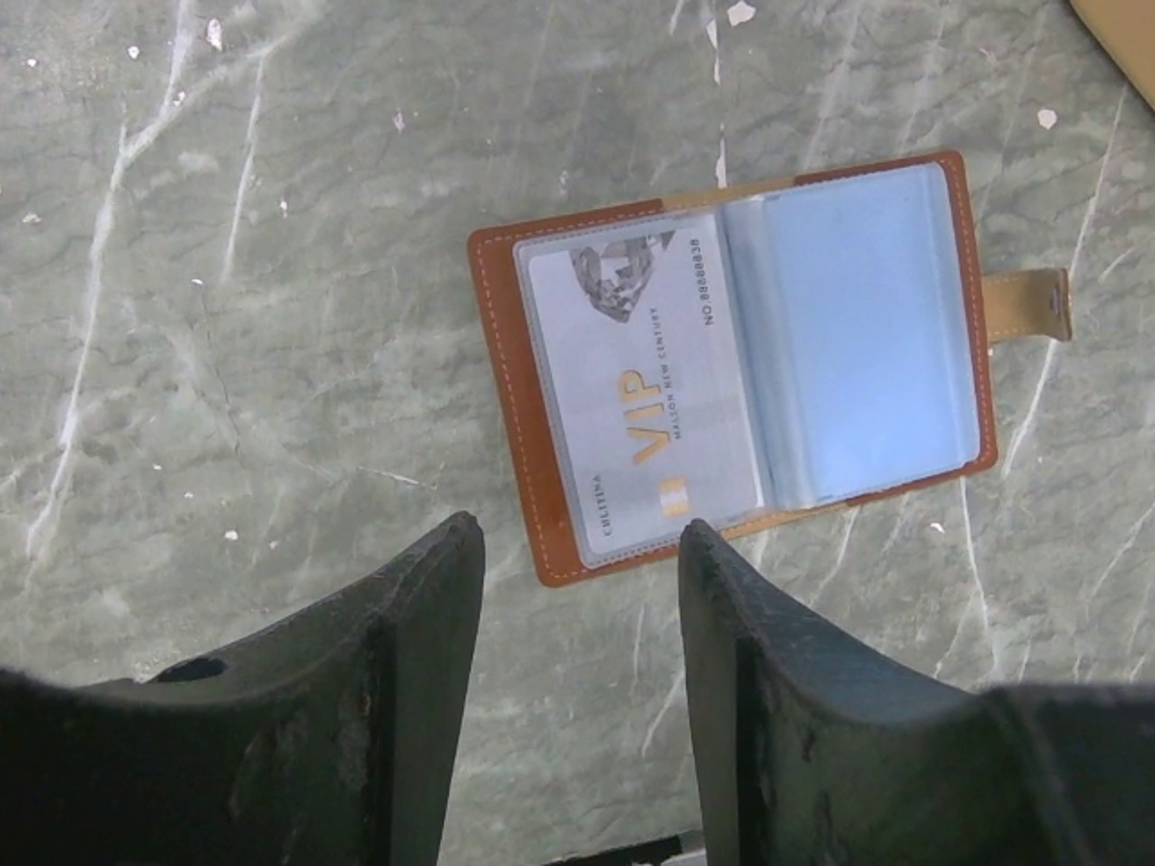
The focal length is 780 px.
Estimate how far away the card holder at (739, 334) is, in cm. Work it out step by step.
Actual span ≈ 16.8 cm
Edge pixels: (504, 411), (1067, 292)
Span in pixels = √((1067 - 504)² + (411 - 292)²) = 575 px
Depth = focal length × actual span / span in pixels = 780 × 16.8 / 575 = 22.8 cm
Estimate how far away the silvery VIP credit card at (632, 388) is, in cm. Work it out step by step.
Actual span ≈ 5.8 cm
Edge pixels: (549, 405), (740, 366)
Span in pixels = √((740 - 549)² + (405 - 366)²) = 195 px
Depth = focal length × actual span / span in pixels = 780 × 5.8 / 195 = 23.2 cm
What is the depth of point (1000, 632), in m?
0.28
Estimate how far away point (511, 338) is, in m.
0.22
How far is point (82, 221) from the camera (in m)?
0.20
